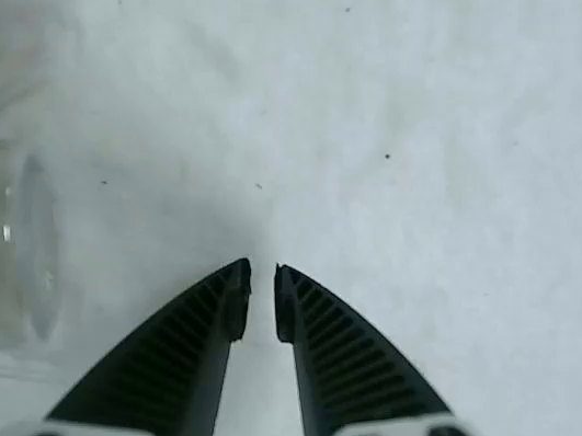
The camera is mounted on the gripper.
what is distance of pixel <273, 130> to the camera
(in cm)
The camera is 12.8 cm from pixel <273, 130>.
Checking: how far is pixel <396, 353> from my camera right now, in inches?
Close to 3.8 in.
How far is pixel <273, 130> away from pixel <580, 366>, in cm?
Best guess: 12.1 cm.
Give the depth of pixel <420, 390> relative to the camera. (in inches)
About 3.4 in.
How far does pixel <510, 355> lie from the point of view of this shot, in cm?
That's 15.1 cm.
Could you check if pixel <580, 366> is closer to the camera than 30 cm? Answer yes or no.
Yes
